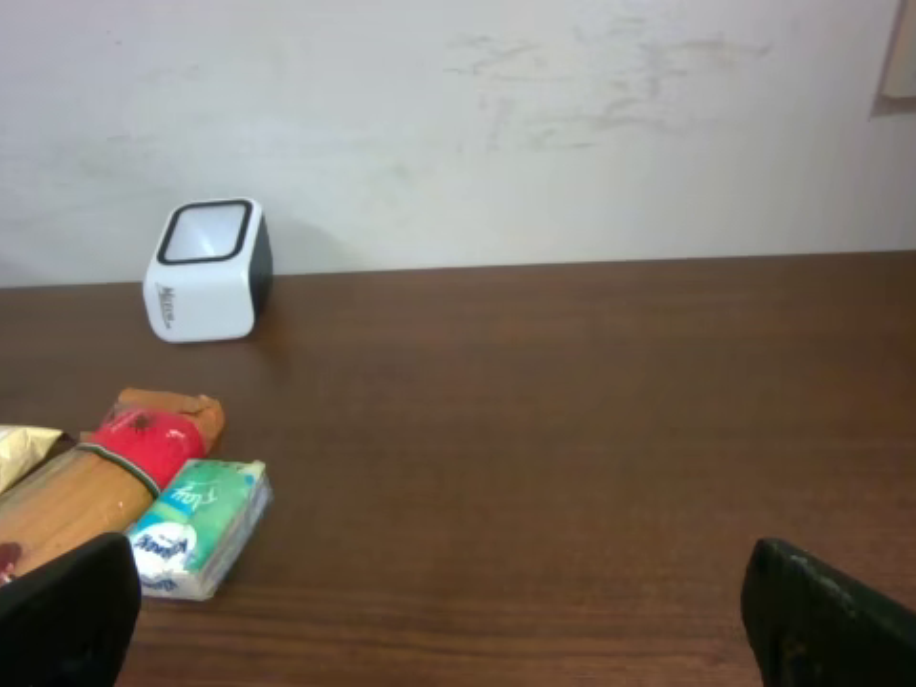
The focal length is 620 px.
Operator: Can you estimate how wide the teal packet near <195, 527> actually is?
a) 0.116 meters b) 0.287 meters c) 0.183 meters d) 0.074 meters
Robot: d) 0.074 meters
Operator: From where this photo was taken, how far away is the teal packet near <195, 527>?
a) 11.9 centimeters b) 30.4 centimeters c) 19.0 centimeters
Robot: b) 30.4 centimeters
